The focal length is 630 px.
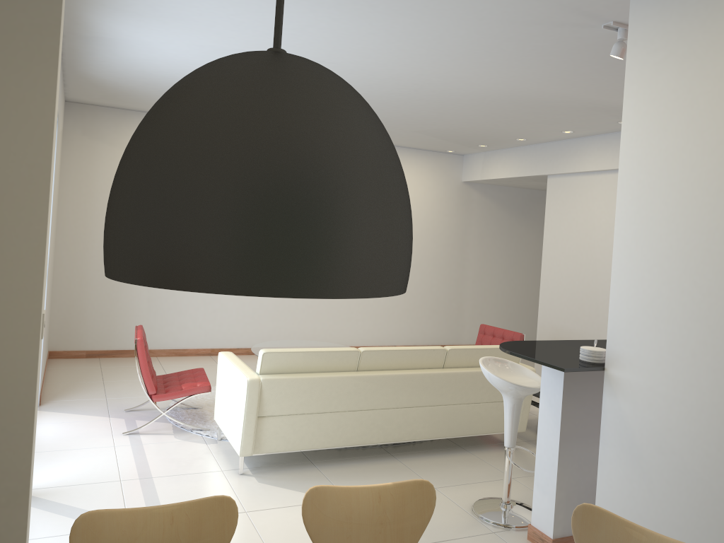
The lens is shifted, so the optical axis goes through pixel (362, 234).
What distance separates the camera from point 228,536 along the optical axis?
208 cm

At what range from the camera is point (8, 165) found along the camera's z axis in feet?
7.89

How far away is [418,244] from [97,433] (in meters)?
5.81

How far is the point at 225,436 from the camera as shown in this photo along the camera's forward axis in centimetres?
487

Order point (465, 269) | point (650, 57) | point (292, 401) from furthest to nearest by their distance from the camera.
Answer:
point (465, 269) → point (292, 401) → point (650, 57)

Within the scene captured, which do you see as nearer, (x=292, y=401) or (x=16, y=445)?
(x=16, y=445)

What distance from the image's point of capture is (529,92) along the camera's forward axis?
569 centimetres

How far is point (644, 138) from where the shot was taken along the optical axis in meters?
3.07

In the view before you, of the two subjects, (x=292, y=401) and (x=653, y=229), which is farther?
(x=292, y=401)

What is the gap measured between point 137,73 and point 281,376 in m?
3.37

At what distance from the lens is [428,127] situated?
787 centimetres

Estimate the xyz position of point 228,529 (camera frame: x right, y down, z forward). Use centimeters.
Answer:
(-45, 98, 209)

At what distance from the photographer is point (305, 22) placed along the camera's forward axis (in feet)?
13.7

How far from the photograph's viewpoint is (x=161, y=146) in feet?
3.35

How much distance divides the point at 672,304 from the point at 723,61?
1.09 m

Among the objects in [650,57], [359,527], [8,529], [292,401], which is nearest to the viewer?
[359,527]

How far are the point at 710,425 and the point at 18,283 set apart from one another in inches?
114

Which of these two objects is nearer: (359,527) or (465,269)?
(359,527)

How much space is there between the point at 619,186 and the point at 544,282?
5.40m

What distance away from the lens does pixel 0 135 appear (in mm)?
2392

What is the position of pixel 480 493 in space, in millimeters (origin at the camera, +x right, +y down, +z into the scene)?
(854, 1865, 4513)

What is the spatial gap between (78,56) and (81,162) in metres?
2.61

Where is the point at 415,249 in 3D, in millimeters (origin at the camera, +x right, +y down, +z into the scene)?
(840, 231, 9853)
